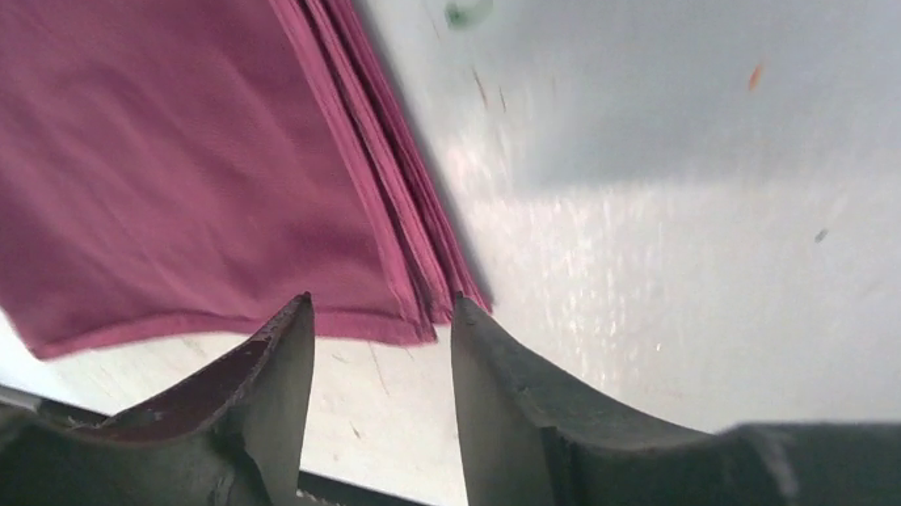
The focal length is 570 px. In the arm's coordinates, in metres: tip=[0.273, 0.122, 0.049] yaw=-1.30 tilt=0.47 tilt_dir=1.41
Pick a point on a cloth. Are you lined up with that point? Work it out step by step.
Cloth: pixel (110, 88)
Going straight down, the gripper lands at: (428, 232)
Offset right in the image ≈ -0.114 m
Offset up in the image ≈ 0.026 m
Image right, in the arm's axes = (cos(yaw), sin(yaw)) = (cos(-1.30), sin(-1.30)) = (0.267, -0.964)
Image up, in the arm's axes = (-sin(yaw), cos(yaw)) = (0.964, 0.267)
Move = offset right · image right + offset up · image up = -0.114 · (0.267, -0.964) + 0.026 · (0.964, 0.267) = (-0.005, 0.117) m
New position = tip + move = (0.273, 0.122) + (-0.005, 0.117) = (0.268, 0.239) m
Distance to move = √((-0.005)² + 0.117²) = 0.117 m
Lined up (within 0.02 m)? 0.117 ≥ 0.02, so no
